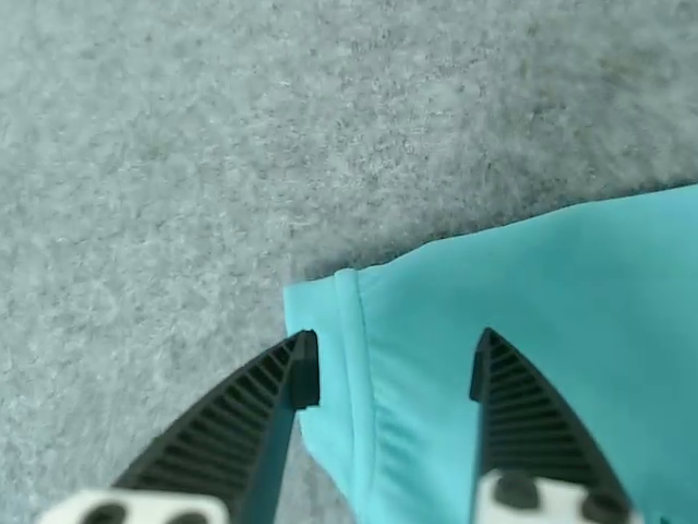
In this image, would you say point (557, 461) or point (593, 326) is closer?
point (557, 461)

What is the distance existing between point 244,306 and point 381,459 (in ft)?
0.29

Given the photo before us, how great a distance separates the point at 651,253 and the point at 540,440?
10.9cm

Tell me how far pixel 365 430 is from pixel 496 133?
124 mm

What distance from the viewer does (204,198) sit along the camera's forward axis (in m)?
0.23

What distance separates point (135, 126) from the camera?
0.796ft

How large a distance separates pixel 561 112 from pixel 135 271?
194mm

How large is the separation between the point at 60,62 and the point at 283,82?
132 mm

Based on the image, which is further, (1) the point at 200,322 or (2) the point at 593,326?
(1) the point at 200,322

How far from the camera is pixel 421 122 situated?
20.5 centimetres

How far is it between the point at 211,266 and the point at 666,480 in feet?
0.60

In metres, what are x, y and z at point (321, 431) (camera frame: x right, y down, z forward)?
(-0.009, 0.058, 0.169)

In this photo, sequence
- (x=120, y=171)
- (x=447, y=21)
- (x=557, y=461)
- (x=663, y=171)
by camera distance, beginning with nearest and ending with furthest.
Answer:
(x=557, y=461) < (x=663, y=171) < (x=447, y=21) < (x=120, y=171)

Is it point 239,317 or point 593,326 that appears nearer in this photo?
point 593,326

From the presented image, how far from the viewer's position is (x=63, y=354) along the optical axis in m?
0.23

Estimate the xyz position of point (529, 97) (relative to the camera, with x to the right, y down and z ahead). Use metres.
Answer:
(0.072, -0.065, 0.195)

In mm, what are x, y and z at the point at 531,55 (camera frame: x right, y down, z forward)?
(74, -83, 198)

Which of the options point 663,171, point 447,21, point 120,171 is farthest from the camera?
point 120,171

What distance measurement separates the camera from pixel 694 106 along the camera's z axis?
17.9 centimetres

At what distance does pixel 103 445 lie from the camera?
0.22 meters

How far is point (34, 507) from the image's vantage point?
22.1 centimetres

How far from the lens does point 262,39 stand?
232 mm

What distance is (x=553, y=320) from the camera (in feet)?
0.53
